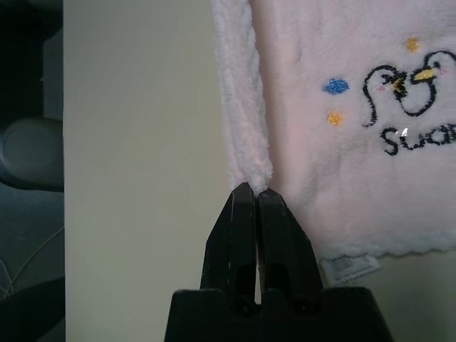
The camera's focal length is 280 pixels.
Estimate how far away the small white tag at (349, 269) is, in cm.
12.7
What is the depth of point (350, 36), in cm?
13.3
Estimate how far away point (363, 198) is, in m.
0.133
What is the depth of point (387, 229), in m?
0.131
